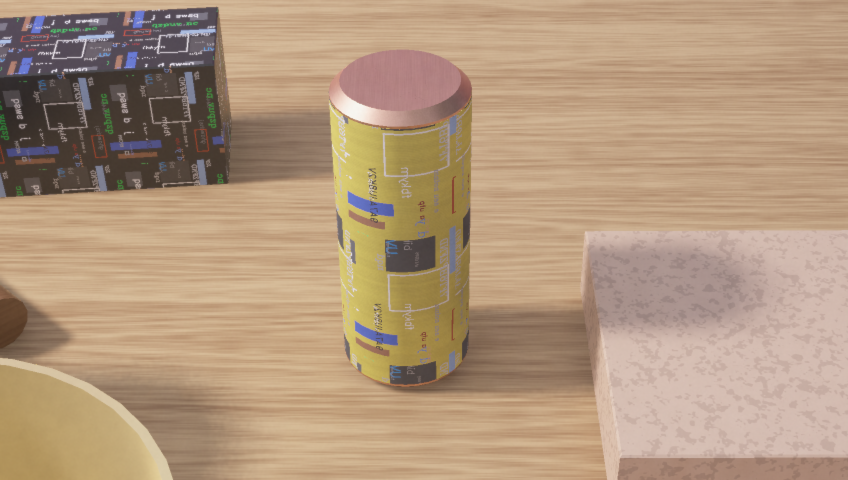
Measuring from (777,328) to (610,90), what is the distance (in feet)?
0.816

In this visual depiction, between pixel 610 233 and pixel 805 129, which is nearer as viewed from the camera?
pixel 610 233

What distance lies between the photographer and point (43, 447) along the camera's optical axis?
0.430 metres

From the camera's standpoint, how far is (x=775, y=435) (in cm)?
46.7

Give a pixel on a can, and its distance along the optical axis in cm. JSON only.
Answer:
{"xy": [403, 213], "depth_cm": 48.0}

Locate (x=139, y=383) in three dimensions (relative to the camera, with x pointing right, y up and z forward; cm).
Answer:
(-11.9, -6.0, 54.2)

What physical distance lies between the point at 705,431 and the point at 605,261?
104 mm

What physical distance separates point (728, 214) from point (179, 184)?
0.275 metres

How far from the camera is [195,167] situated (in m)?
0.651

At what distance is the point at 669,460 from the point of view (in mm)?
461

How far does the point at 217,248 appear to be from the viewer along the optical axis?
0.616 metres

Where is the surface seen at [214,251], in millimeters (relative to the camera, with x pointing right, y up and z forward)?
(-100, -5, 614)

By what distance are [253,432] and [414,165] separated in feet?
0.436

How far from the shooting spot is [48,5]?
32.31 inches

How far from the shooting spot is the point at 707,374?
0.493m

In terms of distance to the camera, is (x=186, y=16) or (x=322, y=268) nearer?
(x=322, y=268)

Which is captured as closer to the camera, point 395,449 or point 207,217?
point 395,449

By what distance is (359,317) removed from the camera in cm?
52.0
